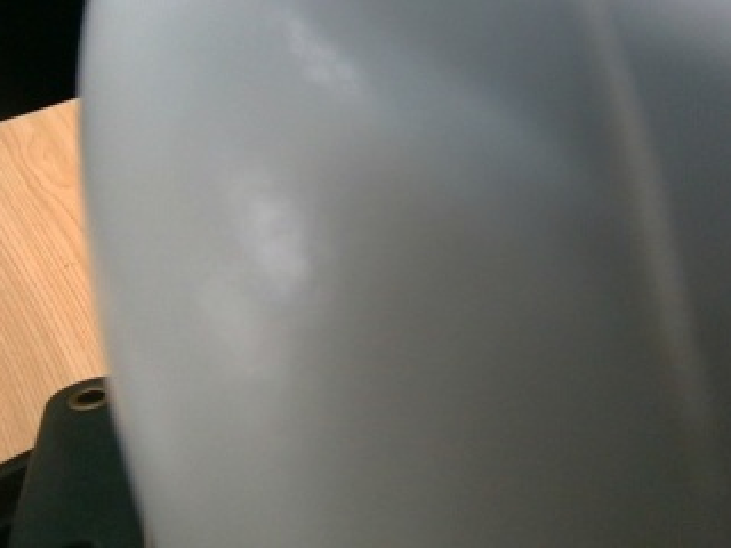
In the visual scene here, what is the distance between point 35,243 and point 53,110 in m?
0.153

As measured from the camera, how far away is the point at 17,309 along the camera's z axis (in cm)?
28.0

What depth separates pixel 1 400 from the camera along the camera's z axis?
24.6cm

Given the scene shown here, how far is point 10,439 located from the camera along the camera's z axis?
235 millimetres

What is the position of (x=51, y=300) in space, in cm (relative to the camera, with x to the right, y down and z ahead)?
(-19.1, 1.6, 28.6)

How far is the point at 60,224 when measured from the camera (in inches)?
12.73

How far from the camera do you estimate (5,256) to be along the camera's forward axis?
0.302 metres

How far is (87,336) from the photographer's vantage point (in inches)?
10.80

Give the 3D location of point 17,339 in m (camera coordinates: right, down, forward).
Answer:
(-0.200, 0.037, 0.268)

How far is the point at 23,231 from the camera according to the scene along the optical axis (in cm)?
31.7

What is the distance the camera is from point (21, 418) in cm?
24.2

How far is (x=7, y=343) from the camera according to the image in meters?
0.266

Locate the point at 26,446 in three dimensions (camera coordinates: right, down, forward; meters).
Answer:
(-0.170, 0.086, 0.234)
